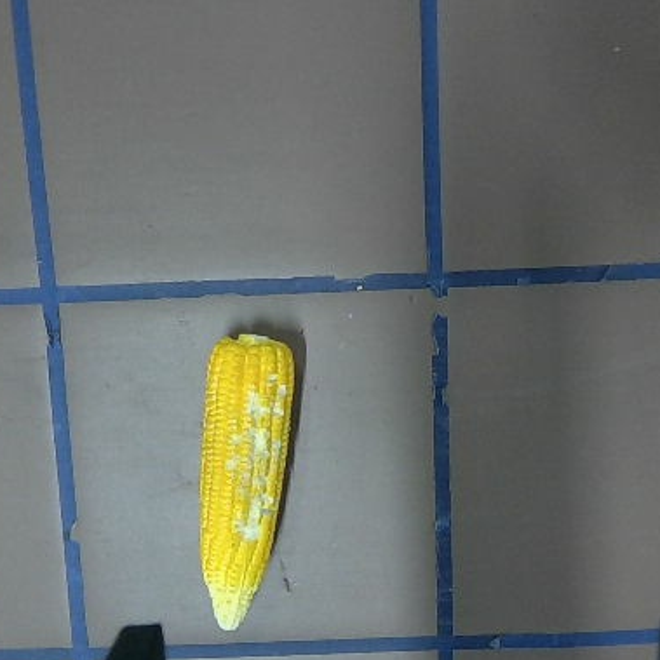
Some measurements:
Q: Does the width of the corn exceed 28 mm? True or false?
A: true
Q: How much does the corn measure along its longest side?
A: 186 mm
